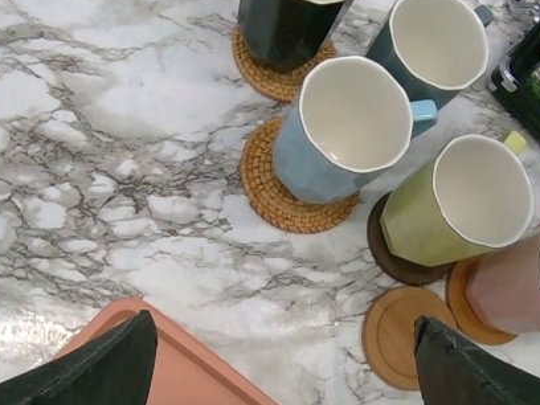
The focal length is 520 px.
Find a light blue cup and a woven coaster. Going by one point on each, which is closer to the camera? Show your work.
Light blue cup: pixel (351, 122), depth ≈ 37.4 cm
Woven coaster: pixel (274, 204), depth ≈ 43.5 cm
Comparison: 37.4 < 43.5
Closer to the camera: light blue cup
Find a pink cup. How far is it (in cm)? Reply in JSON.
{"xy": [519, 294], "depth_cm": 38.7}
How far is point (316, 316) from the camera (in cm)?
43.3
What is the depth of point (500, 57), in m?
0.545
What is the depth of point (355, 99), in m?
0.367
